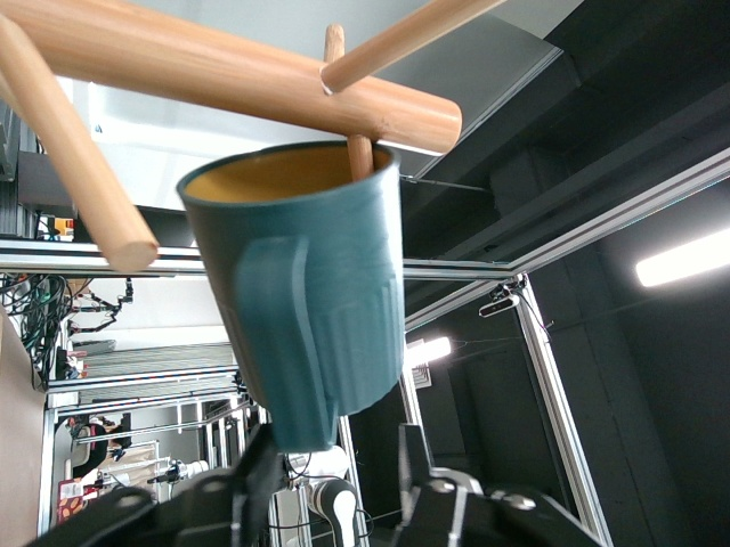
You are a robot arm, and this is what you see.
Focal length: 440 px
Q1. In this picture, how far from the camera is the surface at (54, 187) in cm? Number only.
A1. 70.4

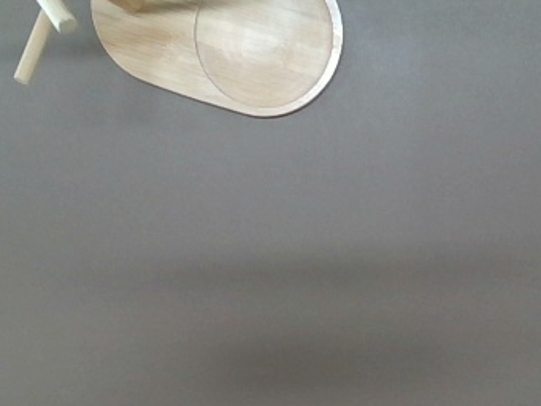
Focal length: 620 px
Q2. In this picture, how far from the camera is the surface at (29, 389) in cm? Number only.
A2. 61.6

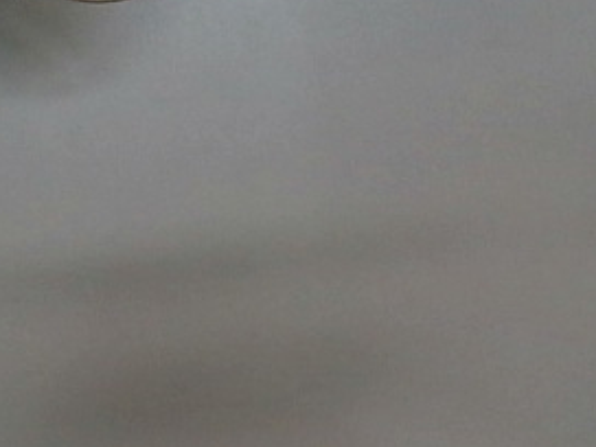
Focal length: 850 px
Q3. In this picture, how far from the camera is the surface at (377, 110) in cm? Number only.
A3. 60.7

